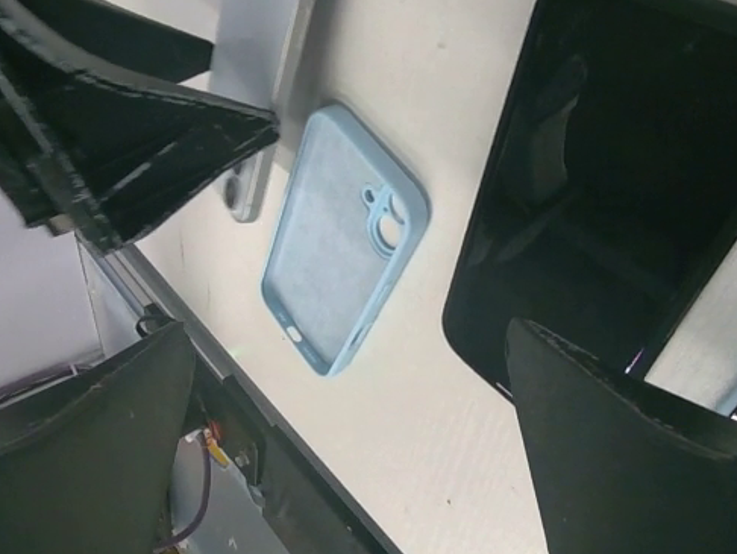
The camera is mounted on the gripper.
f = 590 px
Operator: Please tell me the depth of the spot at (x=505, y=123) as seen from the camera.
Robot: approx. 7.5 in
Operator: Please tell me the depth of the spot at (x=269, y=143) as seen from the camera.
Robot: approx. 9.4 in
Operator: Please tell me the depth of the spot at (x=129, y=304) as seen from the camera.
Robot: approx. 25.2 in
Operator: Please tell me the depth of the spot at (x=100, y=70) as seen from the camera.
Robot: approx. 7.0 in
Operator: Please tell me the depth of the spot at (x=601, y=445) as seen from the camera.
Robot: approx. 3.7 in
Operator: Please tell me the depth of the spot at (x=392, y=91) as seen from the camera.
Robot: approx. 9.2 in
